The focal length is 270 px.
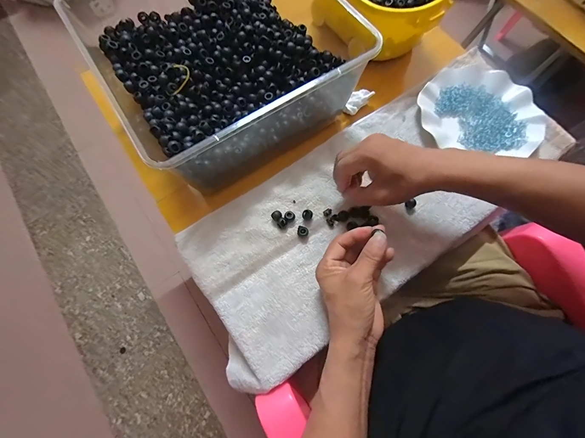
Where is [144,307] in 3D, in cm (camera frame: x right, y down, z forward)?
(-45.7, 27.5, 84.8)

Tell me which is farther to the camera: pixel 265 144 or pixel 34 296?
pixel 34 296

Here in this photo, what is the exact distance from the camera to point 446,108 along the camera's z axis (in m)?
0.452

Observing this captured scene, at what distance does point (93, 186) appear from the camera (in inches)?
38.30

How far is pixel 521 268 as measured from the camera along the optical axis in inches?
16.82

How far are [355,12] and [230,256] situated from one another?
0.347 metres

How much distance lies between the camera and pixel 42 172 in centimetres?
101.1

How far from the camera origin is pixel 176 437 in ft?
2.417

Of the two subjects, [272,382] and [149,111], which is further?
[149,111]

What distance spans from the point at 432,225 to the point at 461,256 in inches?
4.65

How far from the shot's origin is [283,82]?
413mm

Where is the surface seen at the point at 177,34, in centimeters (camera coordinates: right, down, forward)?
(-17.0, -27.5, 40.9)

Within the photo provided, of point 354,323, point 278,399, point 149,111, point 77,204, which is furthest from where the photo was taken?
point 77,204

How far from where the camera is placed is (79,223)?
0.938 metres

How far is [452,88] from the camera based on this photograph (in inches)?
17.94

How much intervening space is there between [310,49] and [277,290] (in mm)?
347

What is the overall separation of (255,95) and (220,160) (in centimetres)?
12.6

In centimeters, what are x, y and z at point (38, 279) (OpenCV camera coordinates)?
(-104.1, 24.8, 112.5)

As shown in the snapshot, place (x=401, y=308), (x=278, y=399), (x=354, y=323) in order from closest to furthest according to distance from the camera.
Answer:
(x=354, y=323), (x=278, y=399), (x=401, y=308)

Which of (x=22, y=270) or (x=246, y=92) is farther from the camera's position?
(x=22, y=270)

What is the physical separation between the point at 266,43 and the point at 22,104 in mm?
1270

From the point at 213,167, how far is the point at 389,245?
264mm

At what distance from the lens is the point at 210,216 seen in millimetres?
400
